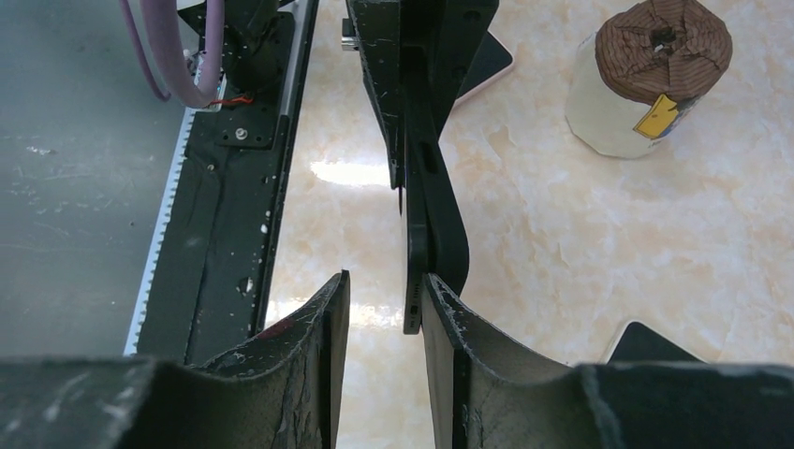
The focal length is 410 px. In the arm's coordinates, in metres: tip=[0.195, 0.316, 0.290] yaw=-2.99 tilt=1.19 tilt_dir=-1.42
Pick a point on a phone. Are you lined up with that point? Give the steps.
Phone: pixel (492, 65)
Going straight down, the gripper lands at: (394, 333)
Error right in the picture ≈ 0.119 m
Error up in the picture ≈ 0.316 m
Picture right, in the arm's axes = (cos(yaw), sin(yaw)) = (cos(-2.99), sin(-2.99)) = (-0.989, -0.151)
Picture up, in the arm's axes = (-sin(yaw), cos(yaw)) = (0.151, -0.989)
Move = error right · picture right + error up · picture up = 0.119 · (-0.989, -0.151) + 0.316 · (0.151, -0.989) = (-0.070, -0.330) m
Goal = tip + move = (0.195, 0.316) + (-0.070, -0.330) = (0.125, -0.014) m
Length of the move = √((-0.070)² + (-0.330)²) = 0.337 m
Lined up (within 0.02 m)? 0.337 ≥ 0.02, so no
